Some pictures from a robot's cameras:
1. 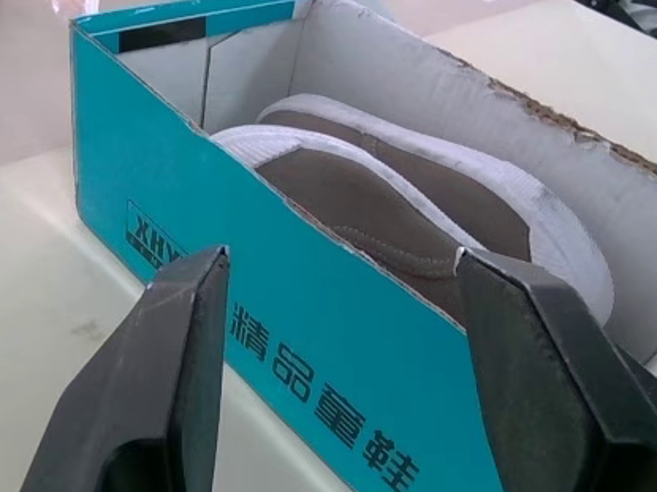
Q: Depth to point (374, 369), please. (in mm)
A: approx. 175 millimeters
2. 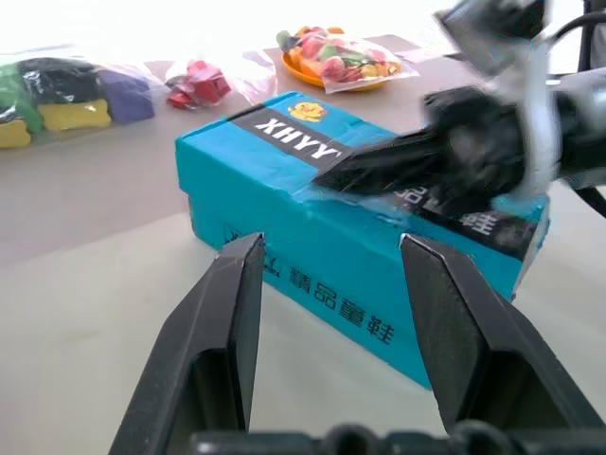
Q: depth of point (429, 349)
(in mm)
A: approx. 81 millimeters
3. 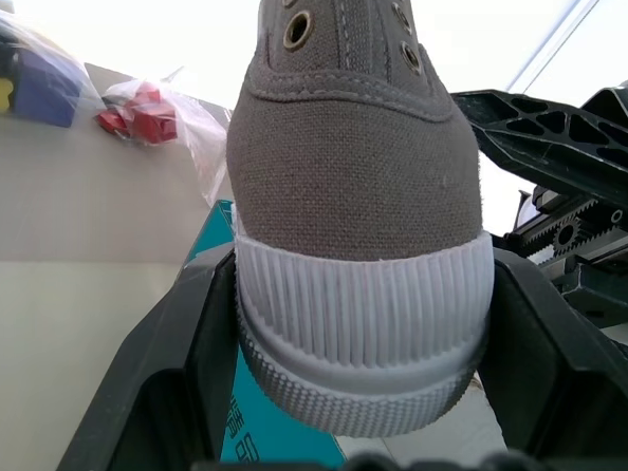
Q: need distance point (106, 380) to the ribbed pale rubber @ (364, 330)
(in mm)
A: approx. 40 millimeters
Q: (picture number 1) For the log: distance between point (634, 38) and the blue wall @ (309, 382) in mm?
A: approx. 633 millimeters
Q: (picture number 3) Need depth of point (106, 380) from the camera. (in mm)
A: approx. 62 millimeters
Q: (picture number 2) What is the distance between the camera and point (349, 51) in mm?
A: approx. 583 millimeters
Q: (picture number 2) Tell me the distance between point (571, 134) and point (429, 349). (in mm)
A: approx. 167 millimeters
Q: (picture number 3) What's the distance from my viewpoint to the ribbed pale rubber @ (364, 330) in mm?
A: approx. 65 millimeters
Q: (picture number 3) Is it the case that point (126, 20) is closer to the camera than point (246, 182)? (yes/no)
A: no
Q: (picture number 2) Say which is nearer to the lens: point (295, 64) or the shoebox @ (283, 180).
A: the shoebox @ (283, 180)
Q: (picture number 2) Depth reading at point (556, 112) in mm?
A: approx. 183 millimeters
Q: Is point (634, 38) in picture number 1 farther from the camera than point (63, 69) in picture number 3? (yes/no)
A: yes
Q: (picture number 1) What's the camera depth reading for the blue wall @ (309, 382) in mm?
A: approx. 198 millimeters
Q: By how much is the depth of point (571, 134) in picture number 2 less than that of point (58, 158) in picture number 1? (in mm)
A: 112 millimeters
